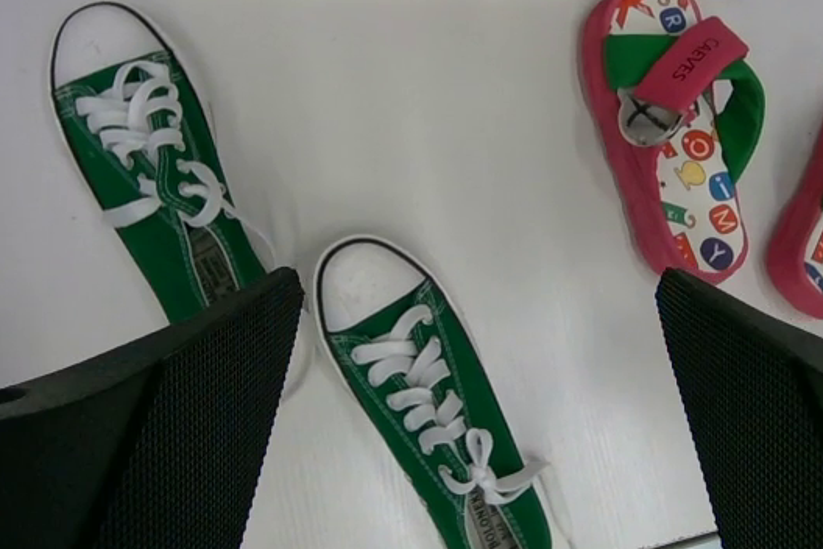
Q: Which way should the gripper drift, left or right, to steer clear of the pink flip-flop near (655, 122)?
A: left
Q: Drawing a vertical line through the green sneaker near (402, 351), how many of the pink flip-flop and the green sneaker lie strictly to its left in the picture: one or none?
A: none
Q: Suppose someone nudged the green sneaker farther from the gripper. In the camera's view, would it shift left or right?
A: left
